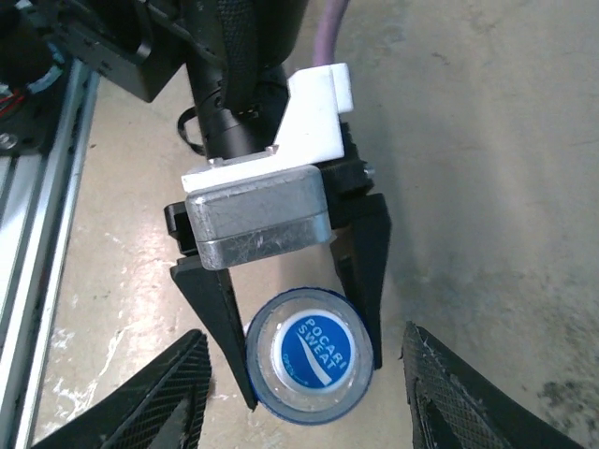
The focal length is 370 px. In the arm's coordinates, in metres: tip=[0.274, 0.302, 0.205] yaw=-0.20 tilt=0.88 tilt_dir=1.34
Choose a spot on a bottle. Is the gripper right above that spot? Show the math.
Bottle: at (311, 365)
Going straight down, the gripper lands at: (302, 357)
Error right in the image ≈ 0.004 m
Error up in the image ≈ -0.002 m
Image right, in the arm's axes = (cos(yaw), sin(yaw)) = (cos(-0.20), sin(-0.20)) = (0.980, -0.199)
Image up, in the arm's axes = (-sin(yaw), cos(yaw)) = (0.199, 0.980)
Move = error right × image right + error up × image up = 0.004 × (0.980, -0.199) + (-0.002) × (0.199, 0.980) = (0.004, -0.003) m
New position = tip + move = (0.274, 0.302) + (0.004, -0.003) = (0.278, 0.299) m
Length of the move = √(0.004² + (-0.003)²) = 0.005 m
Lined up (within 0.02 m)? 0.005 < 0.02, so yes
